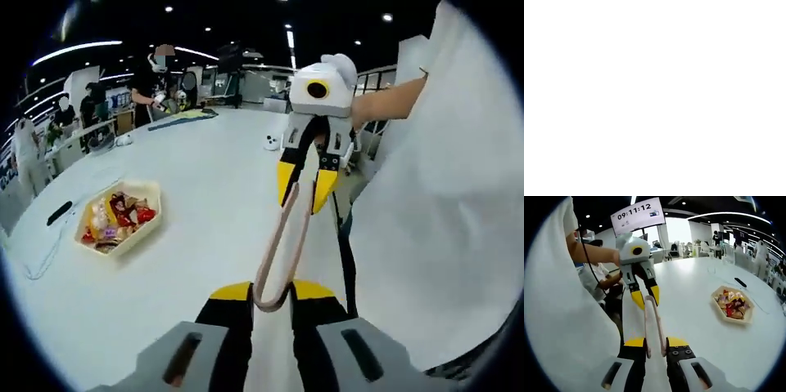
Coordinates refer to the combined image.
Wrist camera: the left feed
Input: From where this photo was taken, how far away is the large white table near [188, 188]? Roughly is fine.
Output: 35 cm
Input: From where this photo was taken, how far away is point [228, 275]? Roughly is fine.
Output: 20 cm
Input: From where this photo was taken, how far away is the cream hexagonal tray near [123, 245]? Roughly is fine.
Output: 18 cm
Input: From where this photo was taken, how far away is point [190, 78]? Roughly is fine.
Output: 151 cm
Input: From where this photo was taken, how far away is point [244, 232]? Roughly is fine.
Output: 27 cm
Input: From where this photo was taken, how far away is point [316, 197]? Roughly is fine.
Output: 17 cm
